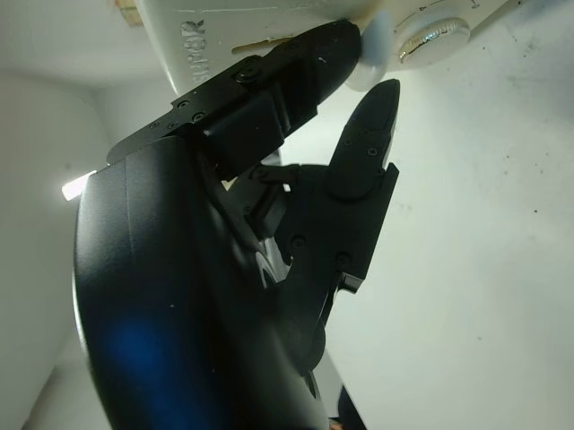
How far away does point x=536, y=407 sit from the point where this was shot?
6.9 inches
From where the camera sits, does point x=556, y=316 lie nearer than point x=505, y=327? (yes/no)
yes
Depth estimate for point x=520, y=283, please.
6.7 inches
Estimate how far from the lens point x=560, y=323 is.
6.0 inches
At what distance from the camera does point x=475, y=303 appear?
8.0 inches
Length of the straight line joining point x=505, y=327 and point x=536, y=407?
2.3 inches
